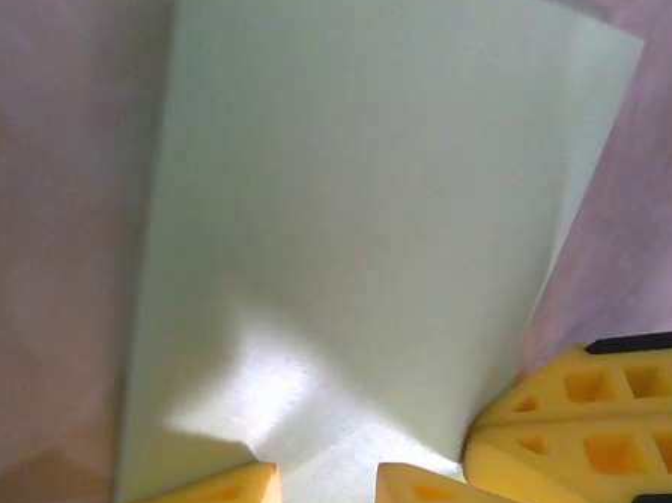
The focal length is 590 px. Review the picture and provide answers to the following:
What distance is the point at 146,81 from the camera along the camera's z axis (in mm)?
59

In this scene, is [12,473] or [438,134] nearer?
[12,473]

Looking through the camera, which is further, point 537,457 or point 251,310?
point 537,457

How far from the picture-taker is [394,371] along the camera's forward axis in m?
0.11

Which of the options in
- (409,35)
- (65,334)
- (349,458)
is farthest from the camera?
(349,458)

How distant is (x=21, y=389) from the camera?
6.0cm

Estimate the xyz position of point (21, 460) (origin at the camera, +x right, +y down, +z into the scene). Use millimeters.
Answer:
(-34, 23, 62)

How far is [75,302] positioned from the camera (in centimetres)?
6.1

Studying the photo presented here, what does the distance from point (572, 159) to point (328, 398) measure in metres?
0.07

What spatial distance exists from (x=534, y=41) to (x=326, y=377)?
6.7cm

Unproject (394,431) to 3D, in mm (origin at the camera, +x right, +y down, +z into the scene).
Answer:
(11, 35, 112)

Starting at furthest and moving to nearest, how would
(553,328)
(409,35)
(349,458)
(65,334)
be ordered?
(553,328)
(349,458)
(409,35)
(65,334)

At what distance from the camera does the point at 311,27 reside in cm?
7.0

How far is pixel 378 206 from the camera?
0.09m

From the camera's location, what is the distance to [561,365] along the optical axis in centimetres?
14.1

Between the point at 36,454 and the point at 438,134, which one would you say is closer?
the point at 36,454

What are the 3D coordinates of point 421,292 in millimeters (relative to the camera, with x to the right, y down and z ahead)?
(15, 7, 103)

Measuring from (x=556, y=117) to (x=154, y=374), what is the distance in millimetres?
89

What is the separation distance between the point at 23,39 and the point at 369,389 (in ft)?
0.24

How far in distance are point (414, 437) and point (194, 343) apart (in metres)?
0.06

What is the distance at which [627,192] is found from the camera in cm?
15.2

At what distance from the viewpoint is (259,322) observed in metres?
0.08

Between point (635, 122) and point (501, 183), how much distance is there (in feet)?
0.18
